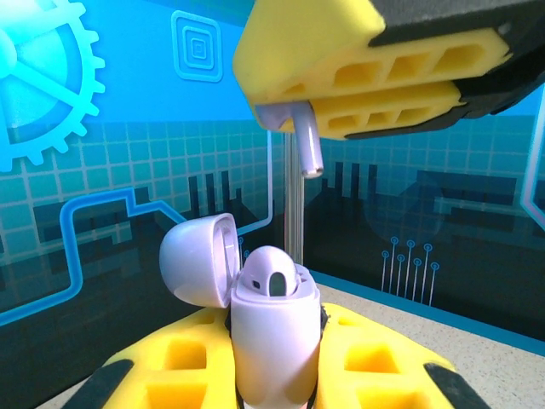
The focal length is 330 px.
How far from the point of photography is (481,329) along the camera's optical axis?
65.2 centimetres

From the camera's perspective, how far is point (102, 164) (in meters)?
0.518

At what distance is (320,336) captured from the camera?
0.071 m

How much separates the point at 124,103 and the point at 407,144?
554 mm

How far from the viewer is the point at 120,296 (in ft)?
1.861

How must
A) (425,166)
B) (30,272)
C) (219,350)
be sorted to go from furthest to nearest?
(425,166), (30,272), (219,350)

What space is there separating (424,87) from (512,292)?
2.337 ft

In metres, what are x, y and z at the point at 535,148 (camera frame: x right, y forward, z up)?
(0.456, 0.570, 0.096)

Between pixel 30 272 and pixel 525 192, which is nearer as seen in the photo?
pixel 30 272

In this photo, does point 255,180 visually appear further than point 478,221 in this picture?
Yes

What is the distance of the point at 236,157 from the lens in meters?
0.741

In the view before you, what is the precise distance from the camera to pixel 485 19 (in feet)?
0.207

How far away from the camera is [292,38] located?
7.5 cm

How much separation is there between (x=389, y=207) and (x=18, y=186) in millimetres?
685

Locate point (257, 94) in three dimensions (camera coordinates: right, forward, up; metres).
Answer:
(-0.004, 0.085, 0.028)

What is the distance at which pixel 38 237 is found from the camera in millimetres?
461

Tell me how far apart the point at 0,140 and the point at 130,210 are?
203 mm
